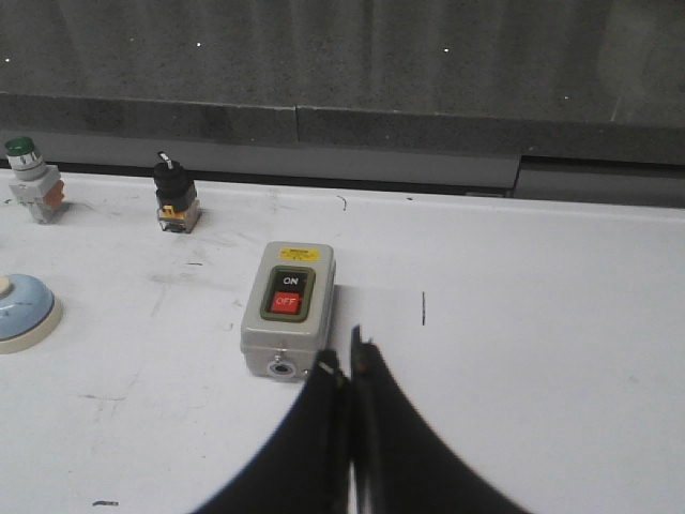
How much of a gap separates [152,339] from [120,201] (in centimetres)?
20.0

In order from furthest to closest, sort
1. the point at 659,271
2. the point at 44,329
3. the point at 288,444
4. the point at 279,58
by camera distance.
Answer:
the point at 279,58
the point at 659,271
the point at 44,329
the point at 288,444

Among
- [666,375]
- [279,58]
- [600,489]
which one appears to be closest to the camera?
[600,489]

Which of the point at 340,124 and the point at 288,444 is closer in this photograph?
the point at 288,444

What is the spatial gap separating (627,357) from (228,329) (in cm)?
30.6

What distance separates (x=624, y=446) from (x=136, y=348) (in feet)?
1.147

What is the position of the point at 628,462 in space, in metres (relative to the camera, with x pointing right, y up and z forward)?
(0.183, -0.138, 0.337)

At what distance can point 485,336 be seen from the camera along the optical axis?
0.415m

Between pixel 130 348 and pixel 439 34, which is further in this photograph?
pixel 439 34

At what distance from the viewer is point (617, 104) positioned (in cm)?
50.9

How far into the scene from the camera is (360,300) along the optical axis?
447 millimetres

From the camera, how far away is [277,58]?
23.81 inches

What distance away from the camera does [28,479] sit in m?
0.328

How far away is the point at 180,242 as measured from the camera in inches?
19.78

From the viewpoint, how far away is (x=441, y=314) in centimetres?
43.4

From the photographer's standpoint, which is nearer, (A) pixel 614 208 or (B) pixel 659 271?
(B) pixel 659 271

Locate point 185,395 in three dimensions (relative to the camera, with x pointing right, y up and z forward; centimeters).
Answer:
(-10.9, -10.7, 37.5)

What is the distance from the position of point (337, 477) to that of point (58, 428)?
355 mm

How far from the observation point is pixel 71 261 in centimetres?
48.3

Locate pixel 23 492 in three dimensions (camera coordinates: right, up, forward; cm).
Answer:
(-19.2, -15.0, 32.2)

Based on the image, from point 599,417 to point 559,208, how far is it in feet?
0.794

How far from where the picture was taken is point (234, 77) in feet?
1.846

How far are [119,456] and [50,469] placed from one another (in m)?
0.041
